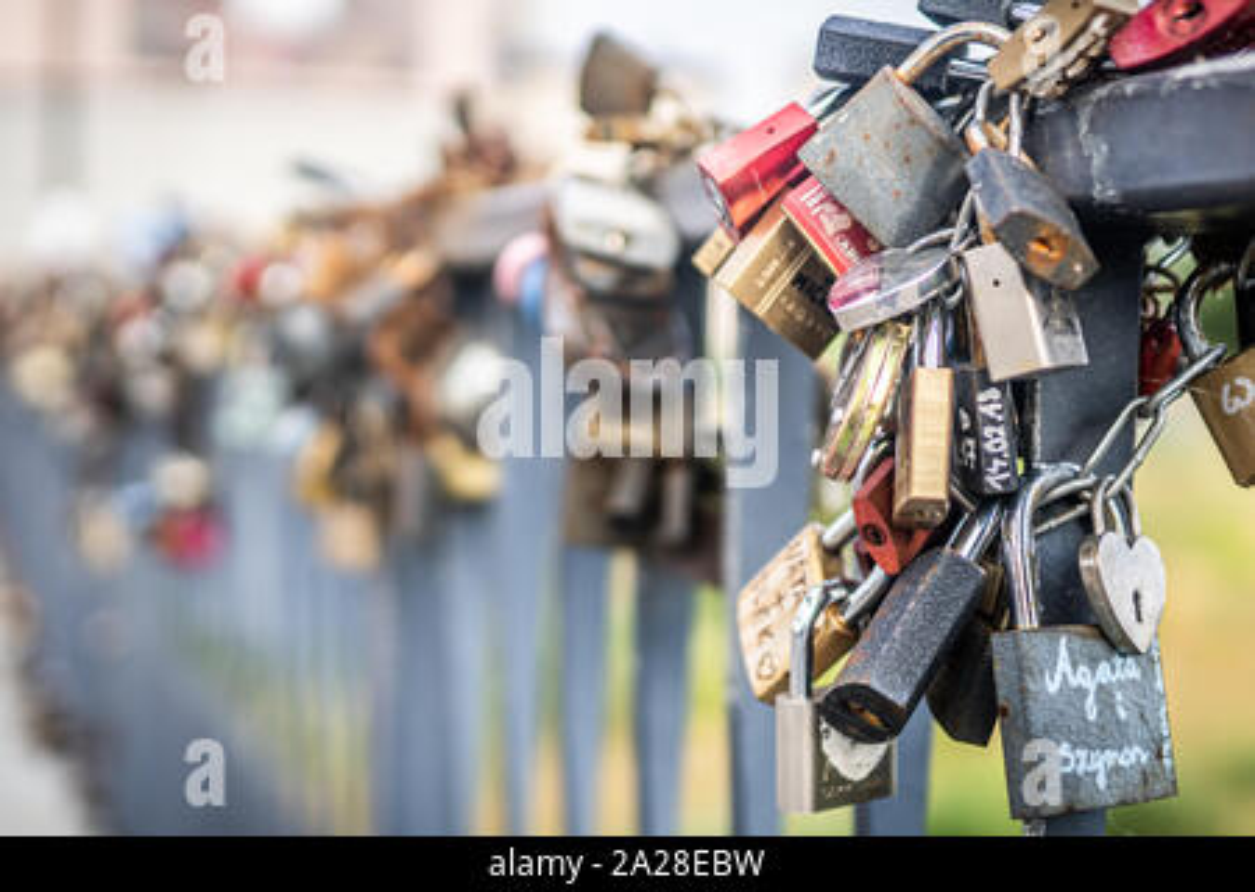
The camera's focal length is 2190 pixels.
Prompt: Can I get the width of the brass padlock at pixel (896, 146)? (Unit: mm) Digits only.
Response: 40

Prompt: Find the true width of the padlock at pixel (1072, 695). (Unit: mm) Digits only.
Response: 45

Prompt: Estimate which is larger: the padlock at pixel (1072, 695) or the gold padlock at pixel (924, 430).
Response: padlock

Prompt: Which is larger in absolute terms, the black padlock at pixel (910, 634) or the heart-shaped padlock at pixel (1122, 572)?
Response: black padlock

